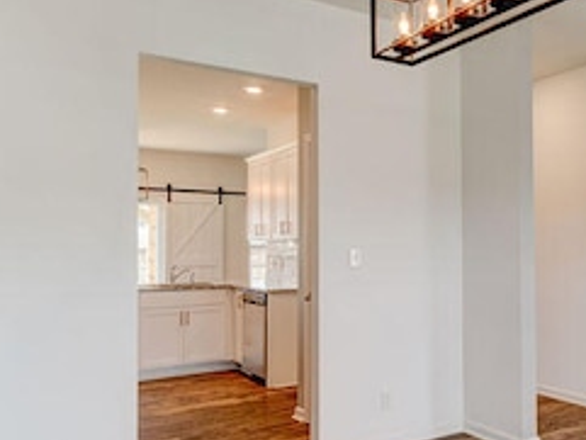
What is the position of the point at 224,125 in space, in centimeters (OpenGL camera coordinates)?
(-58, 94, -694)

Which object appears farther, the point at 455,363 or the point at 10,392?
the point at 455,363

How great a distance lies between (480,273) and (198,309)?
362cm

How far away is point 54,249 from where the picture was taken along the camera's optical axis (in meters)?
3.29

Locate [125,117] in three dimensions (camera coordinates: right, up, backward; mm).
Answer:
(-735, 481, -3425)

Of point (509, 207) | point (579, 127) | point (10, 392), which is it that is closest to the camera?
point (10, 392)

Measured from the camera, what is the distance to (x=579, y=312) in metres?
4.68

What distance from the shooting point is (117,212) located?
11.1 feet

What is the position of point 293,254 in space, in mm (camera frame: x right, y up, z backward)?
(73, -344, -6575)

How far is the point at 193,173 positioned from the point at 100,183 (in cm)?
537

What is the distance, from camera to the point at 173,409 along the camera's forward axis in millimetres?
5436

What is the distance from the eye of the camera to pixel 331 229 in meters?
3.88

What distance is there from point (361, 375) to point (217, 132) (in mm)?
4060

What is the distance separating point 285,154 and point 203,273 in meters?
2.72

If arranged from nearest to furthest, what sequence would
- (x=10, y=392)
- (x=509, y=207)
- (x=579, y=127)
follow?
(x=10, y=392)
(x=509, y=207)
(x=579, y=127)

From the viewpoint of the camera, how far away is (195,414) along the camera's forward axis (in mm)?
5226

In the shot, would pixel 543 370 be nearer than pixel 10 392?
No

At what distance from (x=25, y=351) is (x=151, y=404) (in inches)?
102

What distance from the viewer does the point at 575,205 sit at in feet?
15.6

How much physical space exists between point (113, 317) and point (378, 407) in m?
1.61

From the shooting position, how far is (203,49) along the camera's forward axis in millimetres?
3608

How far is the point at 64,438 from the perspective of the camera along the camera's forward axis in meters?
3.27
